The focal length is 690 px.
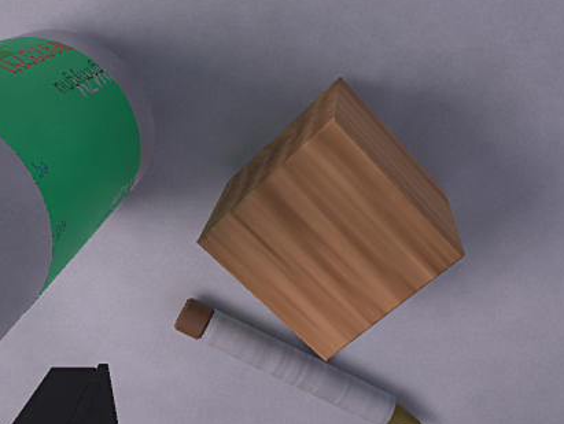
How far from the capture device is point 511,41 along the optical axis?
0.616 ft

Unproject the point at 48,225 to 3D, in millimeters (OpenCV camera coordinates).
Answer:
(-45, 3, 137)

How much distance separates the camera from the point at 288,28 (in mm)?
193

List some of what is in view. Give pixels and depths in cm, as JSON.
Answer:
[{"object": "marker", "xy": [294, 367], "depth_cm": 22.1}, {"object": "cube", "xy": [332, 222], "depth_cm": 16.3}]

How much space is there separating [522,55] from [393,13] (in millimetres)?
37

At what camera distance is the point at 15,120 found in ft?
0.457

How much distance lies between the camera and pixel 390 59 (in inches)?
7.60

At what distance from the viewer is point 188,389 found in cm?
24.2

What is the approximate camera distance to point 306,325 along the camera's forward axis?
6.87 inches

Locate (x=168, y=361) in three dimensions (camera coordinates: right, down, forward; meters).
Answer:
(-0.039, 0.052, 0.238)

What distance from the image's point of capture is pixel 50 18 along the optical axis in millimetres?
199

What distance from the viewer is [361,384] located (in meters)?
0.226
